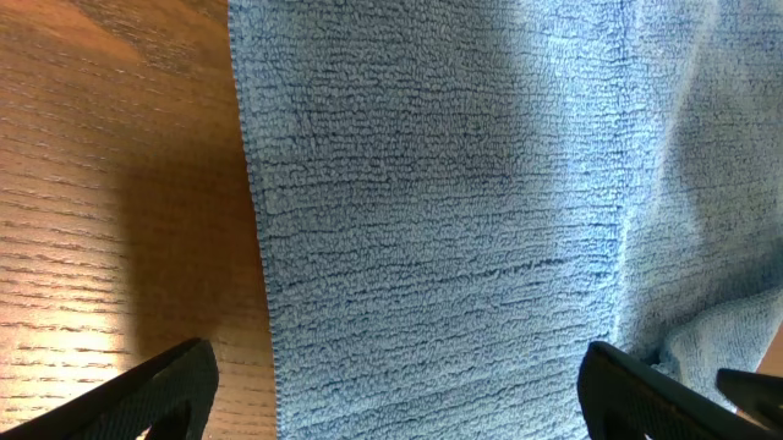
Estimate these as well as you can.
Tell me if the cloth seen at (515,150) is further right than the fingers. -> yep
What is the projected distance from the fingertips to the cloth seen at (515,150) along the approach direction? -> 7.8 cm
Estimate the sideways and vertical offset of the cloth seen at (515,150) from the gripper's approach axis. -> 4.7 cm to the right, 2.9 cm up
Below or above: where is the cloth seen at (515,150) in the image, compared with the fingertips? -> above
